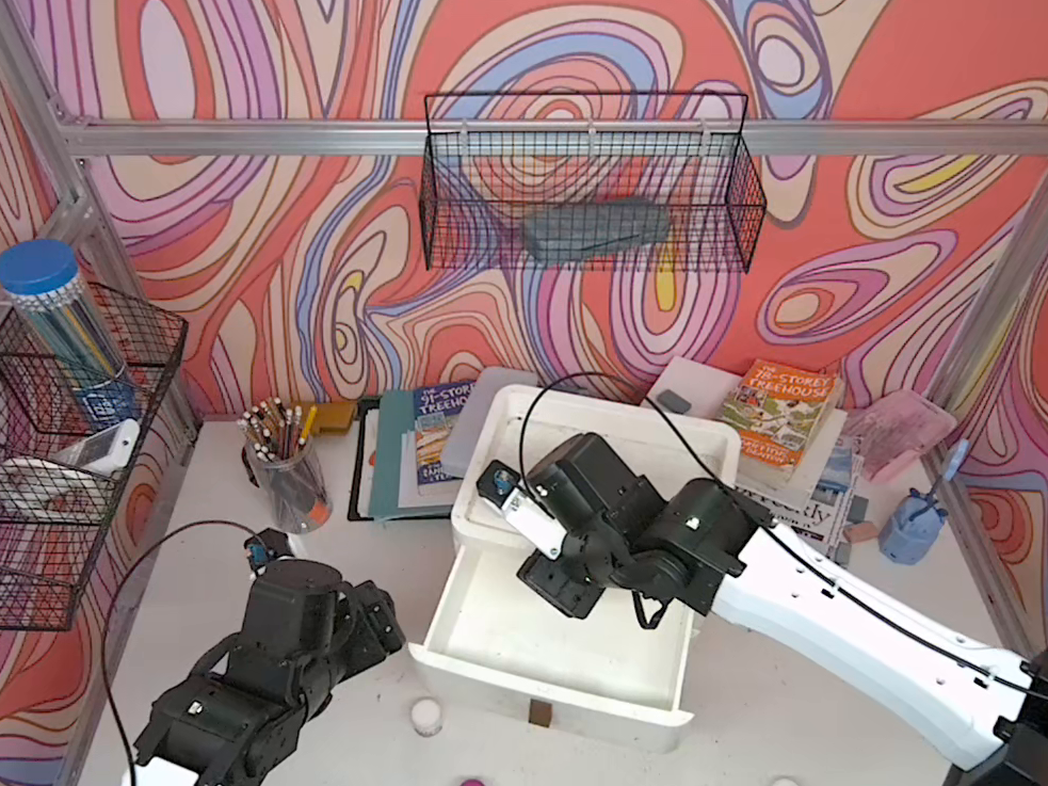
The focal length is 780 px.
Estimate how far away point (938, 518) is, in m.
0.996
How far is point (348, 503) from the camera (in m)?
1.116
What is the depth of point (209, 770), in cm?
48.4
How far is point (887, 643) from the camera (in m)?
0.473
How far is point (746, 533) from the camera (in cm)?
51.8
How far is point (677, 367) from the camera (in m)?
1.178
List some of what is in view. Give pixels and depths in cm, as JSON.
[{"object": "blue lid pencil tube", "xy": [42, 275], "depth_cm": 70.2}, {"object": "white object in basket", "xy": [99, 452], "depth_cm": 73.8}]
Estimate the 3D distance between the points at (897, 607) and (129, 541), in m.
0.988
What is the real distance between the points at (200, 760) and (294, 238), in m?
0.748
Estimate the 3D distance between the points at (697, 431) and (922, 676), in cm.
41.8
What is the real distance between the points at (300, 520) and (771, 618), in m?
0.742
